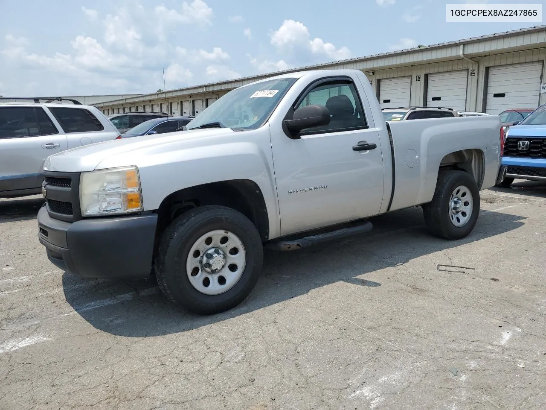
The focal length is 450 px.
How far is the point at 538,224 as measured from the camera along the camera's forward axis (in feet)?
20.7

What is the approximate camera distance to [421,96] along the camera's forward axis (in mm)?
19578

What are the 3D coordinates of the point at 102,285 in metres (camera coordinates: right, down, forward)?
(-1.62, 0.76, 4.30)

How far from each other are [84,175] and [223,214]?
3.47 feet

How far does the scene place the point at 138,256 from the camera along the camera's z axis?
3.28m

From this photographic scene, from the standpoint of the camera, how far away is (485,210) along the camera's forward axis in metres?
7.41

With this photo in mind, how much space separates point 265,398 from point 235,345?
2.06 feet

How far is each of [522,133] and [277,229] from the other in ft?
23.2

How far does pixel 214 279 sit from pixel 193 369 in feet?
2.91

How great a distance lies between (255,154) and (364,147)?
123 centimetres

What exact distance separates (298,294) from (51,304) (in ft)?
7.00

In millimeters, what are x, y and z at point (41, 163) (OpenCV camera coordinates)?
(-3779, -671, 7363)

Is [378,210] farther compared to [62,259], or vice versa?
[378,210]

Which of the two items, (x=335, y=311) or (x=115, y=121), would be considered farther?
(x=115, y=121)

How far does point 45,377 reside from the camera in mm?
2795

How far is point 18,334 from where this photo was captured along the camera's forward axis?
3.37 metres

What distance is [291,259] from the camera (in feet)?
16.3

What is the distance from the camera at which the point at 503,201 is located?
26.9 feet

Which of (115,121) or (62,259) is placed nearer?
(62,259)

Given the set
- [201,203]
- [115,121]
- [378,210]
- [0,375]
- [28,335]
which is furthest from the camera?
[115,121]

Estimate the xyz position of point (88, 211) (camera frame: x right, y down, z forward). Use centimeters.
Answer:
(-134, 4, 328)

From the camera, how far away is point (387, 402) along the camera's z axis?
252 centimetres

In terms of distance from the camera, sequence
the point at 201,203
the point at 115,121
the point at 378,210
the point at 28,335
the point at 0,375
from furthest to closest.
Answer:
the point at 115,121 > the point at 378,210 > the point at 201,203 > the point at 28,335 > the point at 0,375
